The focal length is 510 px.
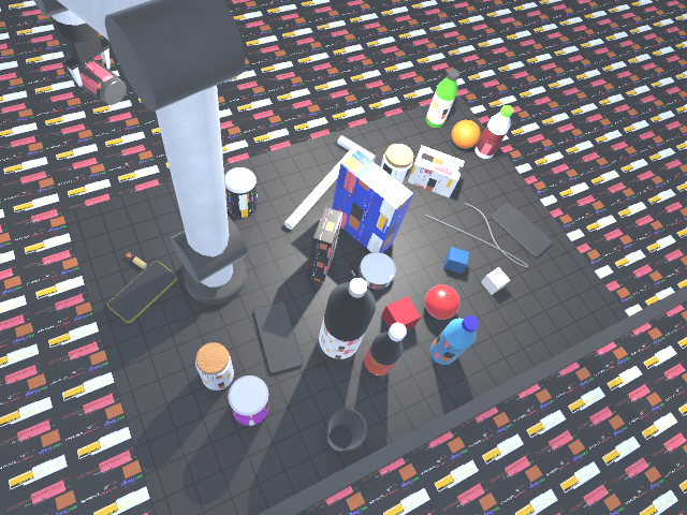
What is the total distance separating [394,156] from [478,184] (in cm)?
30.2

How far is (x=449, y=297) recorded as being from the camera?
1.13 m

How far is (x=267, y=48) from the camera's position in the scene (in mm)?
2698

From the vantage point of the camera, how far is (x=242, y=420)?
0.97 metres

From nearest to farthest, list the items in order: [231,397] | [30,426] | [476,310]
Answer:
[231,397]
[476,310]
[30,426]

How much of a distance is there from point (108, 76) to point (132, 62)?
612mm

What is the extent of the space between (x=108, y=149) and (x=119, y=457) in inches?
52.02

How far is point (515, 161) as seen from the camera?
2.54m

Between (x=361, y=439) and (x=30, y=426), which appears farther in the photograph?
(x=30, y=426)

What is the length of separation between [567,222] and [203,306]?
1.89 metres

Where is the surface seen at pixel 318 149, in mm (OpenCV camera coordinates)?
(-68, -293, 1375)

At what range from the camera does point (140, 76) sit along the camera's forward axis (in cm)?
54.8

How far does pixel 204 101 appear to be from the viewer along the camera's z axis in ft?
2.02

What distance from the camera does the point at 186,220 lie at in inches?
34.38

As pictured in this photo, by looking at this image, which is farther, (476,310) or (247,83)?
(247,83)

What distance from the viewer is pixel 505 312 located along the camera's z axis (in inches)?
47.71

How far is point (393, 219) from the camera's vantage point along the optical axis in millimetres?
1089

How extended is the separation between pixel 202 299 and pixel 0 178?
1.58 m

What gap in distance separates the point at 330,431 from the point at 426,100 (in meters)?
2.07

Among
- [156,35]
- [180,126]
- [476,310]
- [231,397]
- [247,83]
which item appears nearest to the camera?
[156,35]

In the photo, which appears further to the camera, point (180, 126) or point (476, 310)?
point (476, 310)

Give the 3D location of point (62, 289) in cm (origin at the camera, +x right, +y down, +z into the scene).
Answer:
(-107.4, 12.1, 194.0)

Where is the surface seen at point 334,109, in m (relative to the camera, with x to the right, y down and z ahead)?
(-0.046, -0.743, 2.551)
